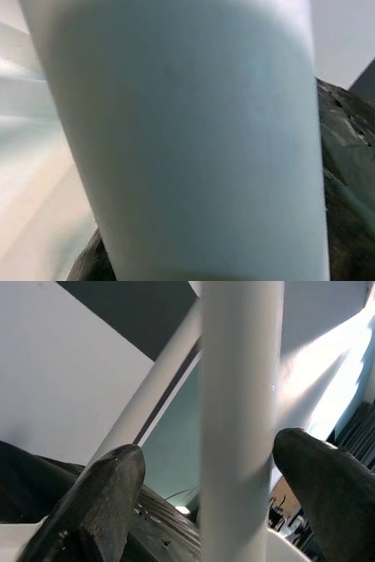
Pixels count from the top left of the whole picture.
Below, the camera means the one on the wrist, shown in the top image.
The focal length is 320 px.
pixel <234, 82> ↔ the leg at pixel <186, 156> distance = 15 mm
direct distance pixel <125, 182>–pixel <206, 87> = 24 mm
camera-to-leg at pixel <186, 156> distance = 57 mm
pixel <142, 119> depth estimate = 56 mm
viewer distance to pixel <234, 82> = 56 mm
